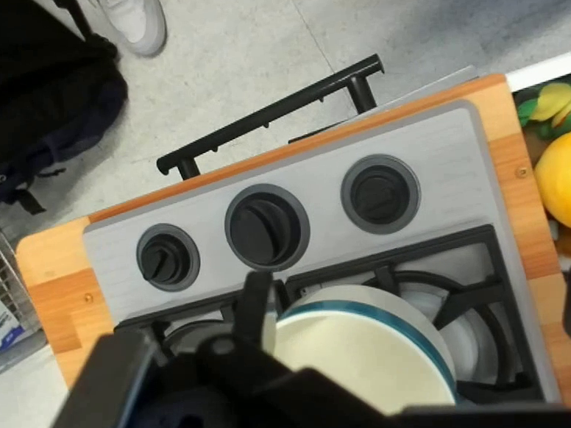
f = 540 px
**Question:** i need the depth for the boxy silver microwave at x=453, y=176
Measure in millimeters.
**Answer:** I can't spot any boxy silver microwave.

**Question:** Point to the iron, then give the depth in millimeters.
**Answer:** This photo doesn't show any iron.

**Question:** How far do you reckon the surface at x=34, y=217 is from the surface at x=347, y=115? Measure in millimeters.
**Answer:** Around 670 mm.

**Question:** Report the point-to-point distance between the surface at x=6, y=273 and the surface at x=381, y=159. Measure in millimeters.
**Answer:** Roughly 938 mm.

